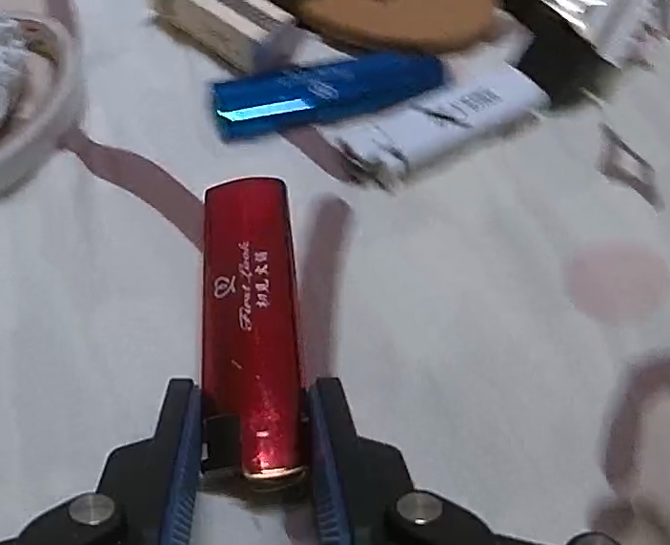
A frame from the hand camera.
distance the surface at (351, 475) to the surface at (3, 516) ... 3.1 in
estimated 3D distance, the surface at (89, 10) to the surface at (105, 303) ... 5.2 in
nearer of the surface at (105, 303) and the surface at (382, 201) ... the surface at (105, 303)
the surface at (382, 201) → the surface at (208, 83) length ... 2.8 in
the surface at (153, 69) distance from lens ... 7.3 in
